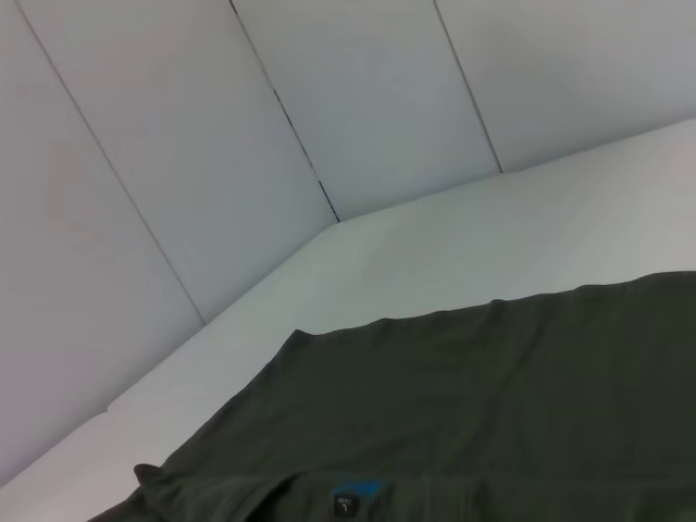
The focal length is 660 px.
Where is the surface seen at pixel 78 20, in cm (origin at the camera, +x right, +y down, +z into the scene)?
(-42.3, -37.5, 102.2)

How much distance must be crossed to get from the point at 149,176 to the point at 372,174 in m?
0.41

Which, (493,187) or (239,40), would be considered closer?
(493,187)

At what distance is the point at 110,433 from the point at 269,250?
1.627 ft

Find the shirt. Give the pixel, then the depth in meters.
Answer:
(489, 393), 0.500 meters

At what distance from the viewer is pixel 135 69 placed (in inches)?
42.63

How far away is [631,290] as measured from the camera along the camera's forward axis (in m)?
0.54

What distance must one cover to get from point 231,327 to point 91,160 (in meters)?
0.33

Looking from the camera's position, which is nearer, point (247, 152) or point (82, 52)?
point (82, 52)

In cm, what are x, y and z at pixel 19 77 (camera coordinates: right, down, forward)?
(-47.4, -26.4, 94.2)

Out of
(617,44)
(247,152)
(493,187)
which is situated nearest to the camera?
(617,44)

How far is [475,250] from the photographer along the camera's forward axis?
812mm

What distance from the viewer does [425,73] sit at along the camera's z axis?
1.09 m

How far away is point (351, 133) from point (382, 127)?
0.07 meters

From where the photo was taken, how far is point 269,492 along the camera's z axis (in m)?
0.51

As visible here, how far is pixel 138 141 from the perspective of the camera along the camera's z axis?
3.497 feet

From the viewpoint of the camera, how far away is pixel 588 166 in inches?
36.21

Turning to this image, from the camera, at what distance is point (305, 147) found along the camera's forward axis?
1.31 meters
